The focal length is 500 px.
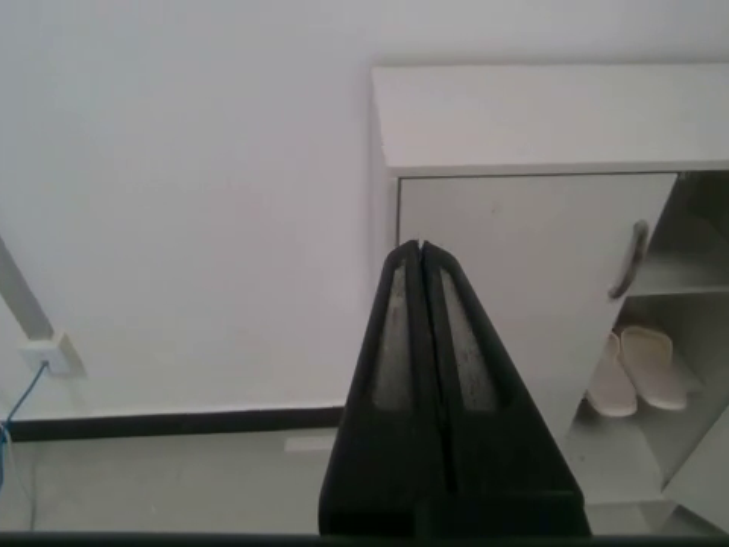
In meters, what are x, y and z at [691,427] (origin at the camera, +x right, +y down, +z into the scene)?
(0.586, 0.277, 0.861)

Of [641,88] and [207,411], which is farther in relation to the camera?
[207,411]

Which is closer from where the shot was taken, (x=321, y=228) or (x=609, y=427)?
(x=321, y=228)

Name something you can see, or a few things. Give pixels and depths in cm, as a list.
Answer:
- shelf (699, 274): 71.2 cm
- cabinet (594, 113): 54.7 cm

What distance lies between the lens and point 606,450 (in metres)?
1.007

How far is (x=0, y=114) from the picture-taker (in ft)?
2.346

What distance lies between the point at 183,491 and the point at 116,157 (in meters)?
0.751

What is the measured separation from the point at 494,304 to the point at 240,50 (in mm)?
473

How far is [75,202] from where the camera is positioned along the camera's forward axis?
804 mm

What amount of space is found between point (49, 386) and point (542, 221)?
3.559ft

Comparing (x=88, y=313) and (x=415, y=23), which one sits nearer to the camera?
(x=415, y=23)

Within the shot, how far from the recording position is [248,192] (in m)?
0.805

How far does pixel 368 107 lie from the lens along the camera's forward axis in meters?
0.723

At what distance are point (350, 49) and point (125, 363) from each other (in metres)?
0.779

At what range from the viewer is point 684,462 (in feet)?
2.846

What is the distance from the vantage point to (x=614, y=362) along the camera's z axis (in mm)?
862

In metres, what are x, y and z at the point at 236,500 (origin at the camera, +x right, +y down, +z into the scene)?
(-0.283, 0.502, 1.095)

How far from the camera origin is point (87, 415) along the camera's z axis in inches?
45.22
